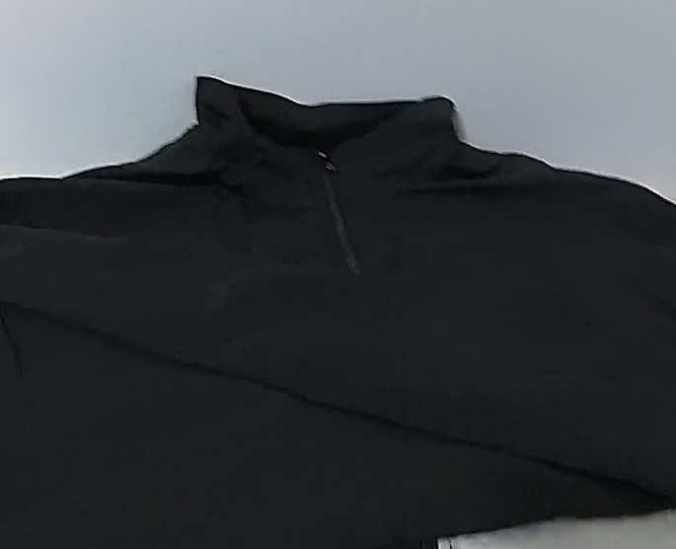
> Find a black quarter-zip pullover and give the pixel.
(301, 355)
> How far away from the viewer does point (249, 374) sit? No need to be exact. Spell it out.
twenty-nine centimetres
